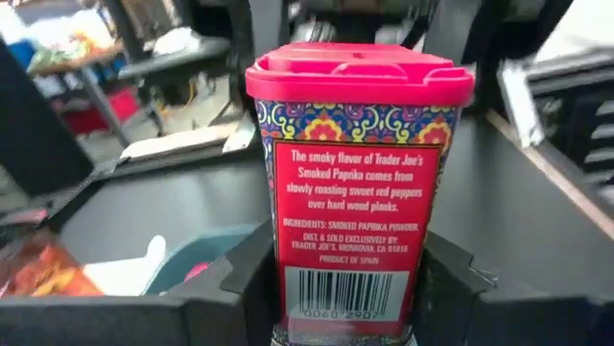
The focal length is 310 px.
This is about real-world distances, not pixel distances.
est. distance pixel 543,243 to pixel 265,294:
29.2 cm
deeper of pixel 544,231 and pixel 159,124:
pixel 159,124
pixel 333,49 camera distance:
8.1 cm
